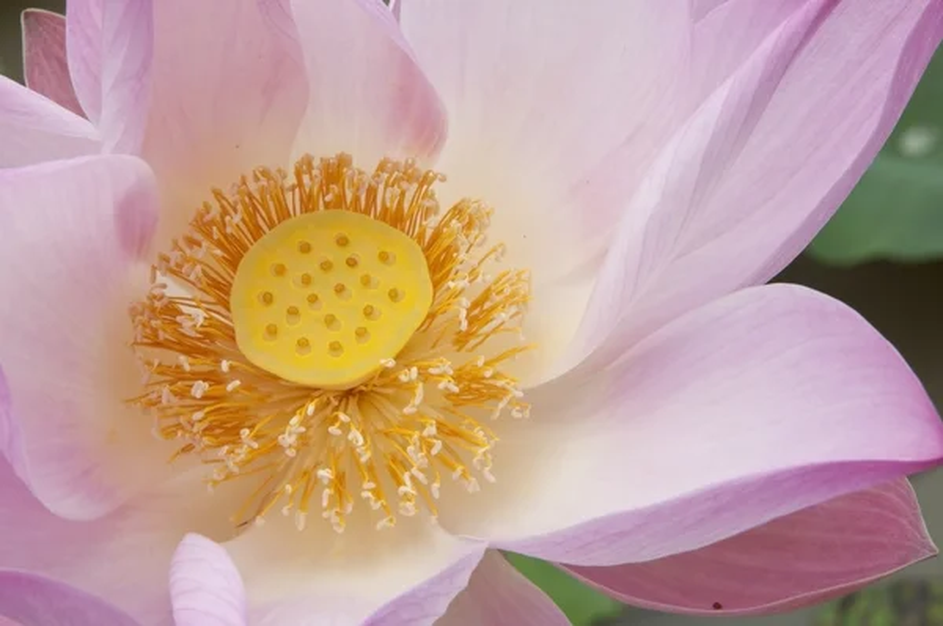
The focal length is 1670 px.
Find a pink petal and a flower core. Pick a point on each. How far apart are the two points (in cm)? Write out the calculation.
Pink petal: pixel (783, 560), depth ≈ 26.2 cm
Flower core: pixel (332, 340), depth ≈ 26.9 cm
Difference in the image plane ≈ 7.9 cm
Depth difference = 26.9 − 26.2 = 0.7 cm
Total distance = √(difference in the image plane² + depth difference²) = √(7.9² + 0.7²) = 7.9 cm
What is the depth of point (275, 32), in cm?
26.6
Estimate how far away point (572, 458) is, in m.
0.262
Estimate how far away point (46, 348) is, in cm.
24.9
